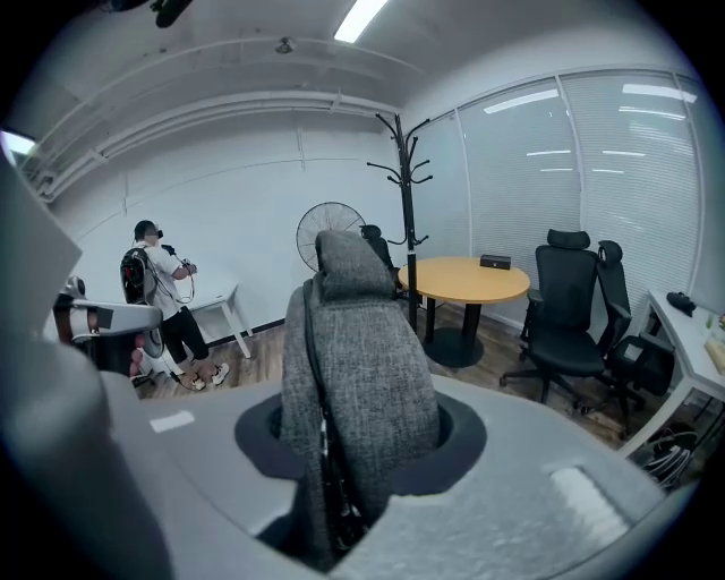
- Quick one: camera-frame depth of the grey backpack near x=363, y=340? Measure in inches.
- Depth: 2.4 inches.
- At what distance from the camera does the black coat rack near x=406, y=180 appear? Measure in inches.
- 30.0 inches or so.
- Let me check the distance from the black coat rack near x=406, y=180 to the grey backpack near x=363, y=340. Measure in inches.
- Close to 36.1 inches.
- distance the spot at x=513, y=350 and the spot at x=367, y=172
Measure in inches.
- It's about 108.7 inches.
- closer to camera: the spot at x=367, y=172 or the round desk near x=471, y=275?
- The round desk near x=471, y=275 is closest.
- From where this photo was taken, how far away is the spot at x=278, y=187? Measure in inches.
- Roughly 70.6 inches.
